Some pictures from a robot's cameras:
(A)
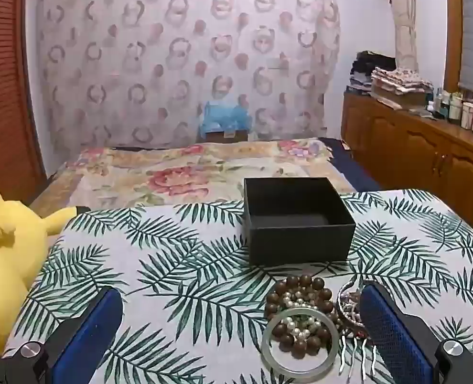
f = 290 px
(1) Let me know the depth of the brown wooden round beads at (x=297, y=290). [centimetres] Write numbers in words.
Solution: twenty-nine centimetres
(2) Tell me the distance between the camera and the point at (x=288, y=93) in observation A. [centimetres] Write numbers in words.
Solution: two hundred seventeen centimetres
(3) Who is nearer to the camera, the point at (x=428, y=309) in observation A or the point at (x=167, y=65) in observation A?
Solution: the point at (x=428, y=309) in observation A
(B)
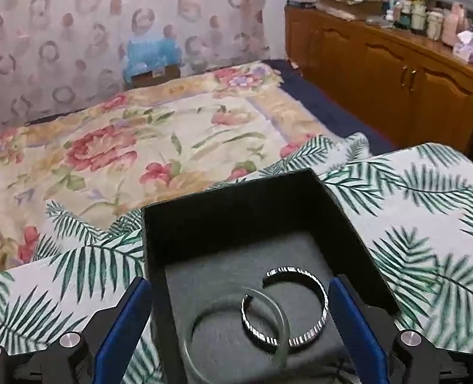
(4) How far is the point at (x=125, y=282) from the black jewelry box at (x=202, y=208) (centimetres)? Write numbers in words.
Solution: nine centimetres
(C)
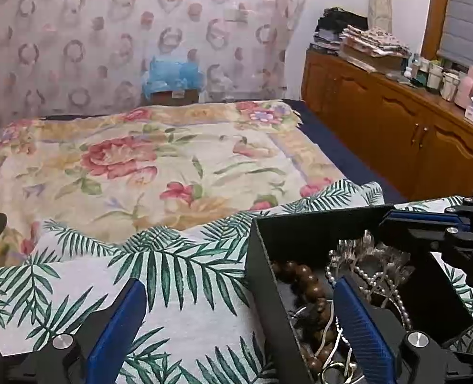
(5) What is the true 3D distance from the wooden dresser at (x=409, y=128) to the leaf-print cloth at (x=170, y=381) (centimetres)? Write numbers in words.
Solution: one hundred fifty-two centimetres
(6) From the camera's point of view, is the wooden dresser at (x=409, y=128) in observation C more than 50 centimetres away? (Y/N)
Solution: Y
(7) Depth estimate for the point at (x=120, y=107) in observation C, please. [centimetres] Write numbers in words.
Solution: one hundred eighty-two centimetres
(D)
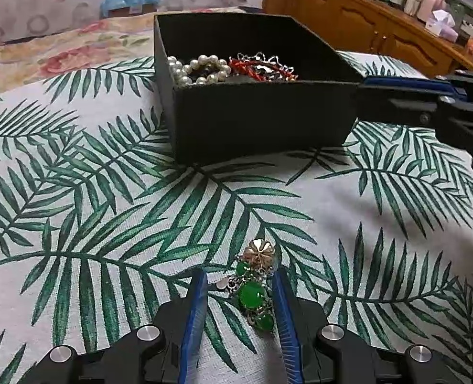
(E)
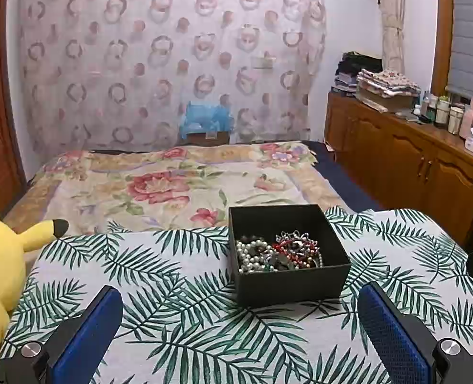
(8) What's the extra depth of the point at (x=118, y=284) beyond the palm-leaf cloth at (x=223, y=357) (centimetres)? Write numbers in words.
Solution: eight centimetres
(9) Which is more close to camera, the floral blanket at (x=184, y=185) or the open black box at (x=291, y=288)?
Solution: the open black box
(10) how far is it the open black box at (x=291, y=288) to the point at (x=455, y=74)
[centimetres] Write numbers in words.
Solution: two hundred one centimetres
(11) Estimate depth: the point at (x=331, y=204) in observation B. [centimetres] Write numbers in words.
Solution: twenty centimetres
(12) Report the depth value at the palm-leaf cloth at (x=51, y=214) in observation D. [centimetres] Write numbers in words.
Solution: fifteen centimetres
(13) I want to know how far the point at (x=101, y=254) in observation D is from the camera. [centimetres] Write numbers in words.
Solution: fourteen centimetres
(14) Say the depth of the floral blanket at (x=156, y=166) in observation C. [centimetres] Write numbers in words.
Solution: ninety centimetres
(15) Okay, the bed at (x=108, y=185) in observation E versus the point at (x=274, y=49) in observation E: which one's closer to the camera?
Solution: the bed at (x=108, y=185) in observation E
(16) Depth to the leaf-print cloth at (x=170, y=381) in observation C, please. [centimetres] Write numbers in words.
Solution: sixteen centimetres
